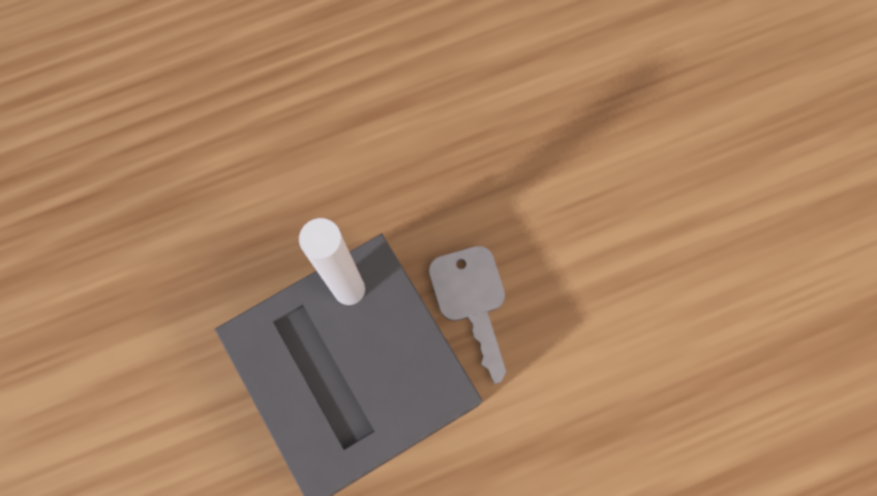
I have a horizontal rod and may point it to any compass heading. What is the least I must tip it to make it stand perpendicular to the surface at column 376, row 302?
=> Around 90°
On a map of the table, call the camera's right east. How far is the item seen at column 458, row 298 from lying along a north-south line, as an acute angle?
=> Around 16°
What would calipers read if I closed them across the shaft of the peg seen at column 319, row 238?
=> Around 1.0 cm
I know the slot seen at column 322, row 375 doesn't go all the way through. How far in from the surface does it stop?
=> Around 0.4 cm
